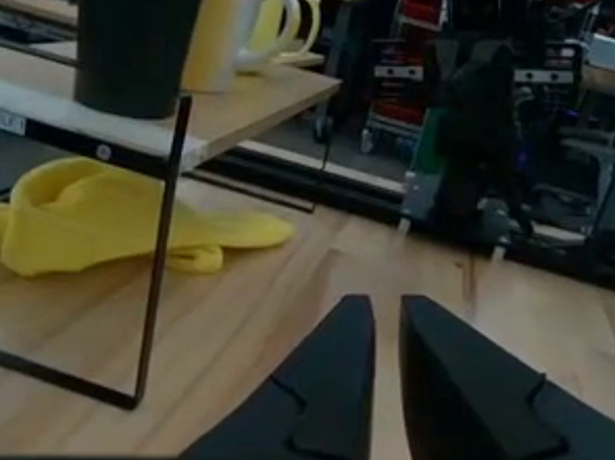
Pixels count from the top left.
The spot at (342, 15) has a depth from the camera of 440.1 centimeters.
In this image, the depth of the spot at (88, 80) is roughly 38.6 centimeters.
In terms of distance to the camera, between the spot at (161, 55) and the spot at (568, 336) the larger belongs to the spot at (568, 336).
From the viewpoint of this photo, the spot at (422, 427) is 9.1 centimeters away.
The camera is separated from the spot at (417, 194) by 77.7 centimeters.
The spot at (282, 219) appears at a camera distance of 71.3 centimeters.
